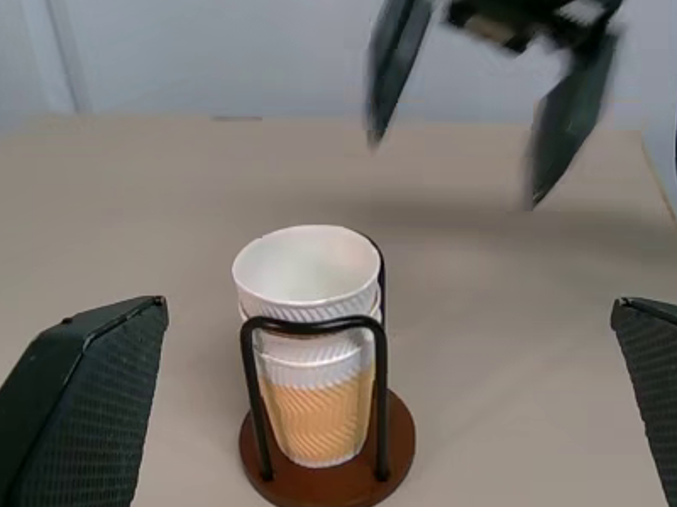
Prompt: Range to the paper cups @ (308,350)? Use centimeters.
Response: 30.0 cm

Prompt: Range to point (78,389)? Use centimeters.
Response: 6.9 cm

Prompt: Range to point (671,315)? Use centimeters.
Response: 8.9 cm

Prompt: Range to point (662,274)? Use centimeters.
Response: 49.4 cm

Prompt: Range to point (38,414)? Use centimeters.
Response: 6.4 cm

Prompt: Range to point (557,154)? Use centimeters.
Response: 25.0 cm

